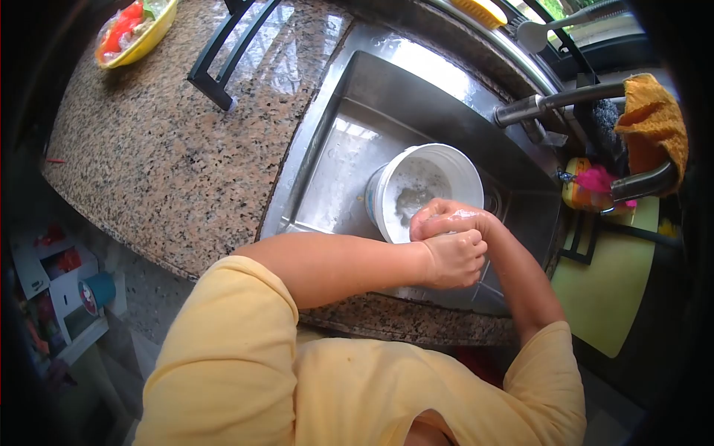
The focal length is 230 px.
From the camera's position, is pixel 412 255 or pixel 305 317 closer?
pixel 412 255

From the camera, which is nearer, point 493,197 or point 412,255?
point 412,255

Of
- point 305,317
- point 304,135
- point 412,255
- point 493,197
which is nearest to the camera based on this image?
point 412,255

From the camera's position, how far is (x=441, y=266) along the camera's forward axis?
275 millimetres

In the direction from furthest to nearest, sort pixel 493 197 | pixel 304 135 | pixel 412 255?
pixel 493 197, pixel 304 135, pixel 412 255

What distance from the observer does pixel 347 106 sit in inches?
20.78

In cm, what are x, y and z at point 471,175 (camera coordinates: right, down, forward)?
(23.4, -9.5, 40.0)

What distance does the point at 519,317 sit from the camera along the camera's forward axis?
0.24m

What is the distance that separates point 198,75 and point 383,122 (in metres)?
0.47

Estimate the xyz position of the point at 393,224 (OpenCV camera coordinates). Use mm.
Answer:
(87, 2, 484)

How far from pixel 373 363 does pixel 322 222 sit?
0.38m

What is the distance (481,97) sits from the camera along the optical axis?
1.166 feet

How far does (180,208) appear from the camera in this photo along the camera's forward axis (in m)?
0.29

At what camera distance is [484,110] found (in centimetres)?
36.1

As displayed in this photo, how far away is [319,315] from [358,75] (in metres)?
0.47

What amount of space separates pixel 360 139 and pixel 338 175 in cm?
10.7

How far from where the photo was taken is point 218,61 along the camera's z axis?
26.1cm

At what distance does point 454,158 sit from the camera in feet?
1.34

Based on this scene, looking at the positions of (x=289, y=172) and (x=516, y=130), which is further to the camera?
(x=516, y=130)

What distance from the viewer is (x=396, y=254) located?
25.2 centimetres

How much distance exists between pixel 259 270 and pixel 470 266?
251mm

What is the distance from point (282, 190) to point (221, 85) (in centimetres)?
18.1

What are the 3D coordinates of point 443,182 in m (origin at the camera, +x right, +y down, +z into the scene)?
(0.206, -0.095, 0.490)
